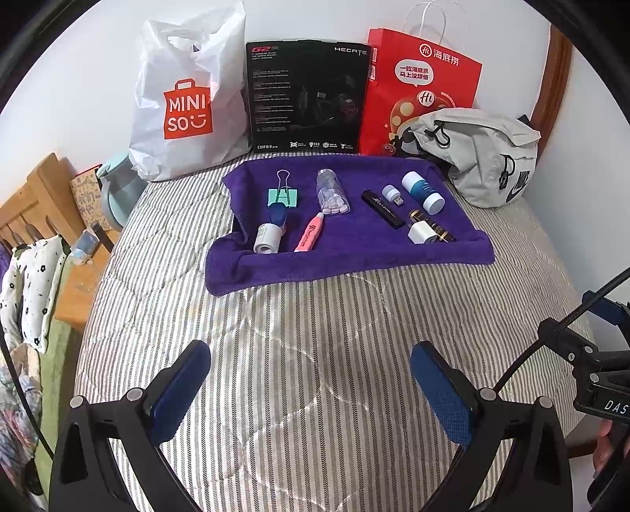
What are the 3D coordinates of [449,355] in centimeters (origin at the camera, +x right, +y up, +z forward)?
(15.0, -9.0, 22.2)

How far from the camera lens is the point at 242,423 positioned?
183mm

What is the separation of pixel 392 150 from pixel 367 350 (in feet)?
1.270

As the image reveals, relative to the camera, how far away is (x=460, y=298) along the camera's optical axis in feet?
0.875

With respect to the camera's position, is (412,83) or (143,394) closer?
(143,394)

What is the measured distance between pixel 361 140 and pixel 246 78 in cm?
25.2

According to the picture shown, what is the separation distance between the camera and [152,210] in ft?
1.138

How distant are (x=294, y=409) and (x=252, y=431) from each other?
0.044 meters

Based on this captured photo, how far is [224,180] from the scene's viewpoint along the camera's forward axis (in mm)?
352

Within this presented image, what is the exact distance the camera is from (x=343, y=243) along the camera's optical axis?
30.2cm

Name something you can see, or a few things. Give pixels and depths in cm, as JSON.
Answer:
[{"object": "pink highlighter", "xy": [309, 232], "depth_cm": 29.5}, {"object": "white Miniso bag", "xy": [184, 98], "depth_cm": 26.3}, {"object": "red paper bag", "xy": [417, 86], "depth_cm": 30.1}, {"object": "blue-white bottle", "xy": [422, 192], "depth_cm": 33.3}, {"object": "grey Nike pouch", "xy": [484, 157], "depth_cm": 29.7}, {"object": "purple towel", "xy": [354, 259], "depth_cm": 26.2}]

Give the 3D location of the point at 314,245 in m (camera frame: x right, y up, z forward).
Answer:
(0.004, 0.034, 0.298)

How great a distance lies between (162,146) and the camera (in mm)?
320

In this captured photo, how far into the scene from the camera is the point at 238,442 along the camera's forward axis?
0.566 ft

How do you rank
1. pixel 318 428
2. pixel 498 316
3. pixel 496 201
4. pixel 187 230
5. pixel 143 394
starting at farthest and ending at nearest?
pixel 496 201
pixel 187 230
pixel 498 316
pixel 318 428
pixel 143 394

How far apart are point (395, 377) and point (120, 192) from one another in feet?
1.936

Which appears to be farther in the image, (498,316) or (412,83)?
(412,83)

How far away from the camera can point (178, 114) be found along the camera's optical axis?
0.920 feet
